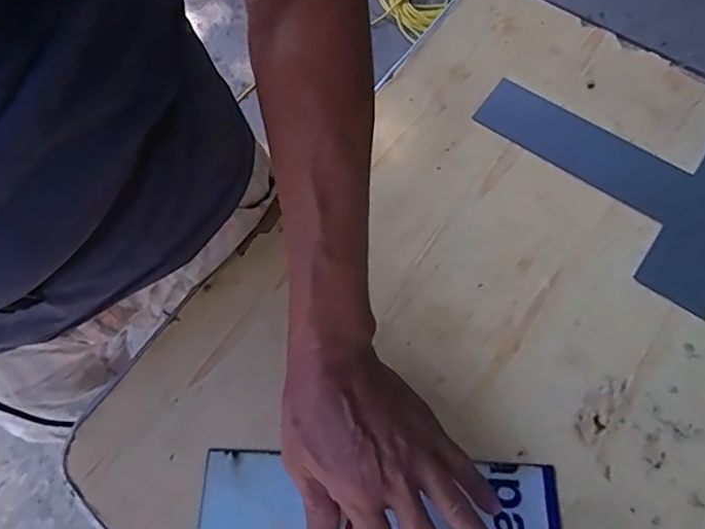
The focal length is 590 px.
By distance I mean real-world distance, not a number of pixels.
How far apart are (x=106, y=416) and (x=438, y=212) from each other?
31.2 cm

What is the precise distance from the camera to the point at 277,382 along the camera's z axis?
46.1 centimetres

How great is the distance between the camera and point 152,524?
1.378 ft

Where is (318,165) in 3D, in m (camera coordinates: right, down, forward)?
(-0.020, -0.059, 0.342)

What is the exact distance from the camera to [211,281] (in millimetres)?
490

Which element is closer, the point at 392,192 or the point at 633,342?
the point at 633,342

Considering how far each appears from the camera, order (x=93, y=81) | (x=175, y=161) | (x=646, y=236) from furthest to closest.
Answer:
(x=646, y=236), (x=175, y=161), (x=93, y=81)

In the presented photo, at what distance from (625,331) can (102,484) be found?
40.8cm

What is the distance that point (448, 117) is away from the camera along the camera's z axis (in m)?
0.556

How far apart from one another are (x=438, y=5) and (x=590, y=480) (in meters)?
1.444

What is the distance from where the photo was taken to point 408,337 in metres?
0.474

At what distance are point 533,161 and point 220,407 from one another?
0.342 meters

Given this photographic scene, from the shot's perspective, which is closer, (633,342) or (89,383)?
(633,342)

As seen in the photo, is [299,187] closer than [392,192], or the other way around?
[299,187]

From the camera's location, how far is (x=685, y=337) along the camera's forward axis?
18.51 inches

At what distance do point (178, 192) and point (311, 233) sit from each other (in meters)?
0.087

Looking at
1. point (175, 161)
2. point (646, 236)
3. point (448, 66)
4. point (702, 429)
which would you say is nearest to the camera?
point (175, 161)

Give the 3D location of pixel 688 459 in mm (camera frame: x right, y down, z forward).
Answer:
(237, 136, 437)

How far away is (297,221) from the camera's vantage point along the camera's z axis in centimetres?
35.8

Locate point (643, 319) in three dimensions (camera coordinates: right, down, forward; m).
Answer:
(0.229, 0.042, 0.475)

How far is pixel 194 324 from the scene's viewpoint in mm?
477

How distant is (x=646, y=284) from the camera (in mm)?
489

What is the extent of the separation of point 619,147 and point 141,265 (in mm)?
426
